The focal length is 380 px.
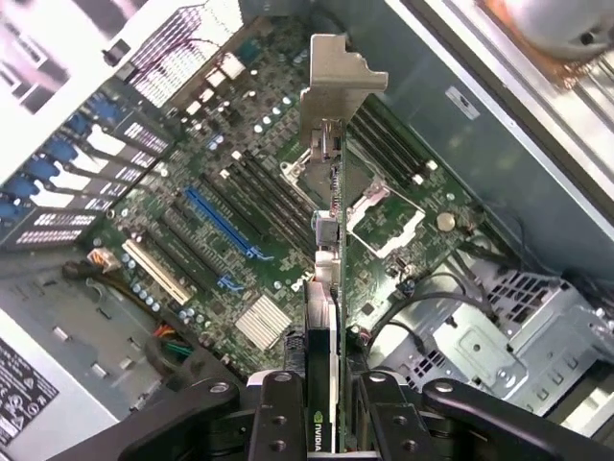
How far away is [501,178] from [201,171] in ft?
0.933

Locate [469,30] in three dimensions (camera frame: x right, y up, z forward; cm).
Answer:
(18.3, 22.9, 41.8)

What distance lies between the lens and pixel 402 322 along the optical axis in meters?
0.413

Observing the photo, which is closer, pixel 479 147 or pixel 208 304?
pixel 479 147

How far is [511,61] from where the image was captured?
0.418 meters

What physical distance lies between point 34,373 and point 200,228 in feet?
0.621

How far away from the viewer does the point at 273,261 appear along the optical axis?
0.395 metres

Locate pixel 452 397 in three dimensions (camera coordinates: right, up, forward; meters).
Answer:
(0.037, -0.041, 0.094)

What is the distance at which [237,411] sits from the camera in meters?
0.095

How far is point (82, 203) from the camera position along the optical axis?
335 mm

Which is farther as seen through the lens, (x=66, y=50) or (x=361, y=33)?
(x=66, y=50)

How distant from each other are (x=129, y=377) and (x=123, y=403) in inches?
1.22

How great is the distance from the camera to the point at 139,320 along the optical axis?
373 mm

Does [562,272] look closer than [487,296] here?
Yes

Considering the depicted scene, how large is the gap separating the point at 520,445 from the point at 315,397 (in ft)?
0.217

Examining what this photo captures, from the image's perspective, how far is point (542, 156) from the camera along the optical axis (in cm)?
25.1

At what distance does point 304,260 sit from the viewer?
0.396 meters

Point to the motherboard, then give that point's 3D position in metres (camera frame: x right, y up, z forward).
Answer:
[240, 144], at (-0.068, 0.093, 0.391)
